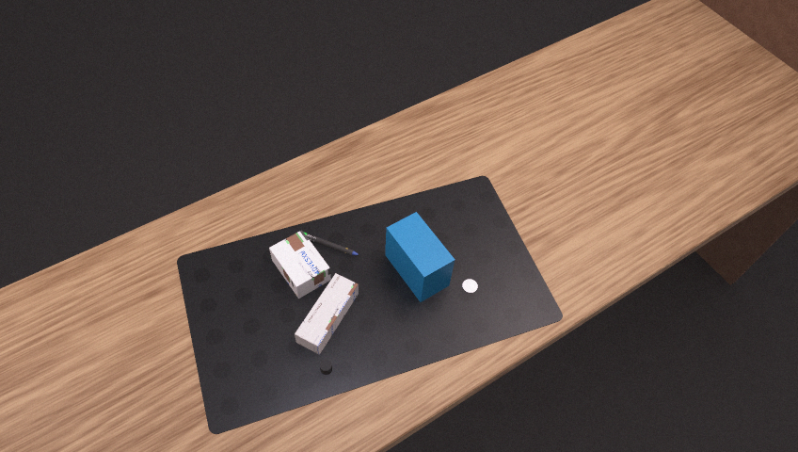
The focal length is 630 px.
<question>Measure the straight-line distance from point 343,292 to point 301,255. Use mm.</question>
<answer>89</answer>
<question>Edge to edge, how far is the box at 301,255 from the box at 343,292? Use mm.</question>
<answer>10</answer>
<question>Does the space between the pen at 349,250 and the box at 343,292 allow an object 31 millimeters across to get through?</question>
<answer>Yes.</answer>
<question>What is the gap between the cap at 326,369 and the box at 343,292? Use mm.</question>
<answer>16</answer>
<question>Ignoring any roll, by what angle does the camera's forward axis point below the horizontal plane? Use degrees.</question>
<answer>56</answer>
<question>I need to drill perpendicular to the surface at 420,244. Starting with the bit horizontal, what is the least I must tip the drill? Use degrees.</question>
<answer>90</answer>
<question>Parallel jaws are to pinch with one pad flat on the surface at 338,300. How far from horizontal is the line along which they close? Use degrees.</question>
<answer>90</answer>
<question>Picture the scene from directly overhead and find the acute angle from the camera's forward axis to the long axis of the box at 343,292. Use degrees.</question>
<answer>24</answer>
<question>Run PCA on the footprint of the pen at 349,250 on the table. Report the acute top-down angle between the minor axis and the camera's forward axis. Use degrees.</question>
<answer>22</answer>
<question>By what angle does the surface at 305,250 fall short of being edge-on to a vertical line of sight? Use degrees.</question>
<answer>90</answer>
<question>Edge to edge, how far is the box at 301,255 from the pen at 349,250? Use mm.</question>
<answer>7</answer>
